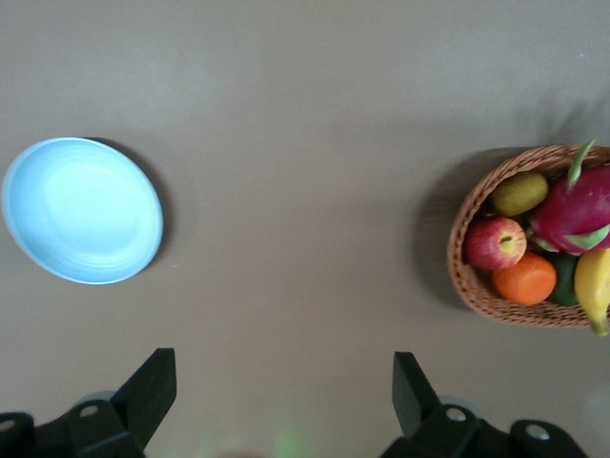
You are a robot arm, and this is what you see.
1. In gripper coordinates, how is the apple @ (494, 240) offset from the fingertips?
23.8 cm to the right, 2.7 cm up, 29.1 cm forward
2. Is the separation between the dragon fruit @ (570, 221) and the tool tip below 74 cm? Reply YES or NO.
YES
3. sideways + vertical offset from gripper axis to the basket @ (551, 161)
30.4 cm to the right, 12.3 cm up
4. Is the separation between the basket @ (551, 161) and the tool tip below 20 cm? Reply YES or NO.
NO
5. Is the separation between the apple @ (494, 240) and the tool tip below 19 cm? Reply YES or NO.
NO
